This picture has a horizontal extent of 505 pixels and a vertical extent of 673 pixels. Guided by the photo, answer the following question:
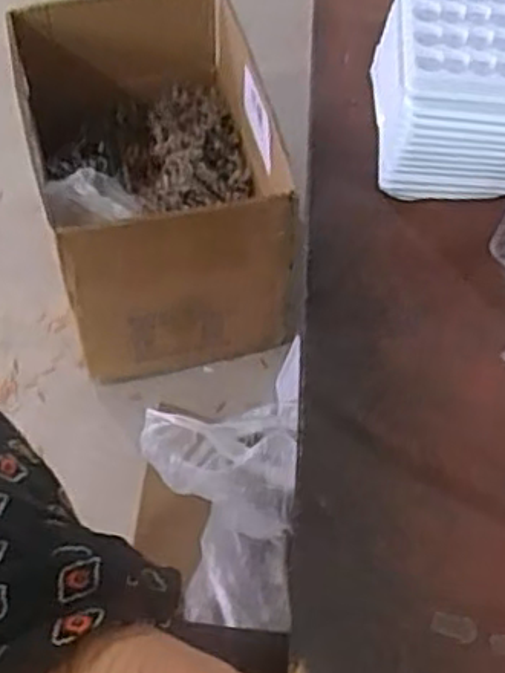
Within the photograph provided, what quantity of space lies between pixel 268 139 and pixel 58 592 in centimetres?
95.3

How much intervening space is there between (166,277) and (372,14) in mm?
531

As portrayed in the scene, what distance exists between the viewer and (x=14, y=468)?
0.919 ft

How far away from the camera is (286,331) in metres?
1.223

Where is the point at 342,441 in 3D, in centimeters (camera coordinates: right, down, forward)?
(3.8, 4.5, 36.2)

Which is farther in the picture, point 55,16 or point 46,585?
point 55,16

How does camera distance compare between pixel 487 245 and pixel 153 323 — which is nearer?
pixel 487 245

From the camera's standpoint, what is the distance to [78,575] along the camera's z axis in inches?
9.42

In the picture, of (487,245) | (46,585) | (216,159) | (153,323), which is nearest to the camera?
(46,585)

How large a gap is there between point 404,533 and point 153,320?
78.2 cm

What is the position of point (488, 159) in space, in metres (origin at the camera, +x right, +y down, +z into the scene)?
(0.113, -0.084, 0.410)

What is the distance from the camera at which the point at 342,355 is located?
38.5 cm

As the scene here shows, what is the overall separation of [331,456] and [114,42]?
39.35 inches

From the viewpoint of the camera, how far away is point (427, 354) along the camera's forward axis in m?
0.387

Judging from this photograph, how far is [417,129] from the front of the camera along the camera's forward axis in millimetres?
397

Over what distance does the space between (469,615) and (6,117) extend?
1.347 meters

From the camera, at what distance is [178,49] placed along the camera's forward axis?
1.213 m

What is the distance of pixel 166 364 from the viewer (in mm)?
1188

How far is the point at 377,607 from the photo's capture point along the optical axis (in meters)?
0.327

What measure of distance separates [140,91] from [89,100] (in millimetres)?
75

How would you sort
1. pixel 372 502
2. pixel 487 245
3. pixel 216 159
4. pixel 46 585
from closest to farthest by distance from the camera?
1. pixel 46 585
2. pixel 372 502
3. pixel 487 245
4. pixel 216 159

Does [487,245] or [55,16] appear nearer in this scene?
[487,245]

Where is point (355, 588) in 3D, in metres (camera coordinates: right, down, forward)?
(0.041, 0.099, 0.330)
